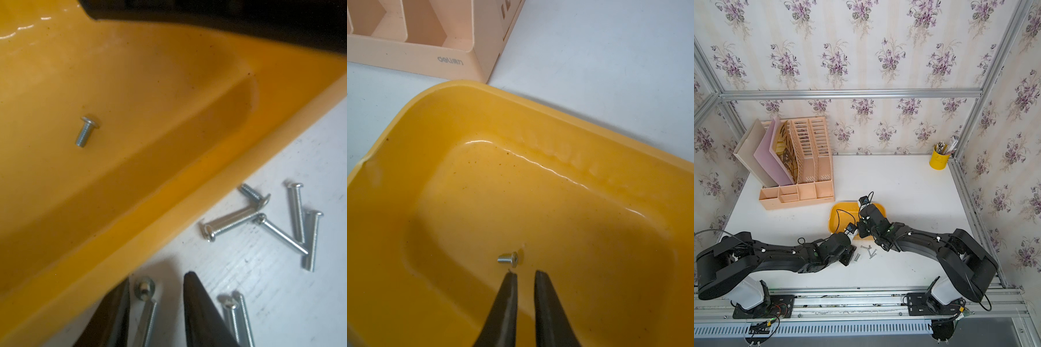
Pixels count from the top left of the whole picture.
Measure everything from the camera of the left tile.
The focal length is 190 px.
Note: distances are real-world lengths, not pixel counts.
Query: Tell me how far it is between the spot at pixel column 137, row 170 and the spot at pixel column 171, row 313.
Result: about 7.2 cm
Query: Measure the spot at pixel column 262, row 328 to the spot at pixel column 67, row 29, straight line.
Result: about 20.6 cm
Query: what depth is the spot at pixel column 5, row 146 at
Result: about 10.3 cm
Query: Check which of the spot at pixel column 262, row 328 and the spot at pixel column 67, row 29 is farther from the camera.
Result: the spot at pixel column 67, row 29
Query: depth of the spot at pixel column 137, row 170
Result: about 11.2 cm
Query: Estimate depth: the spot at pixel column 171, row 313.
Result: about 10.0 cm
